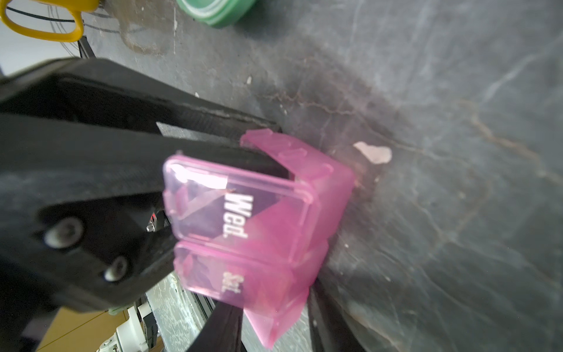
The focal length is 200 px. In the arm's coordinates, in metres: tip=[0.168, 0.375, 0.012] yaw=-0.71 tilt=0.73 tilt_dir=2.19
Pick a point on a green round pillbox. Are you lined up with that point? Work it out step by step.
Green round pillbox: pixel (220, 13)
Spot straight below the gripper: (292, 273)
Error right in the image ≈ -0.023 m
Error up in the image ≈ 0.108 m
Image right, in the arm's axes = (cos(yaw), sin(yaw)) = (cos(-0.71), sin(-0.71)) = (0.758, -0.652)
Image up, in the arm's axes = (-sin(yaw), cos(yaw)) = (0.652, 0.758)
Move = error right × image right + error up × image up = -0.023 × (0.758, -0.652) + 0.108 × (0.652, 0.758) = (0.053, 0.097) m
Goal = tip + move = (0.168, 0.375) + (0.053, 0.097) = (0.221, 0.472) m
Distance to move = √(0.053² + 0.097²) = 0.111 m
Lined up (within 0.02 m)? 0.111 ≥ 0.02, so no
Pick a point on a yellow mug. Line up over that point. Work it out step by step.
Yellow mug: pixel (63, 37)
Spot straight below the gripper: (292, 273)
Error right in the image ≈ -0.324 m
Error up in the image ≈ 0.153 m
Image right, in the arm's axes = (cos(yaw), sin(yaw)) = (cos(-0.71), sin(-0.71)) = (0.758, -0.652)
Image up, in the arm's axes = (-sin(yaw), cos(yaw)) = (0.652, 0.758)
Move = error right × image right + error up × image up = -0.324 × (0.758, -0.652) + 0.153 × (0.652, 0.758) = (-0.146, 0.327) m
Goal = tip + move = (0.168, 0.375) + (-0.146, 0.327) = (0.022, 0.702) m
Distance to move = √((-0.146)² + 0.327²) = 0.358 m
Lined up before the move (within 0.02 m)? 0.358 ≥ 0.02, so no
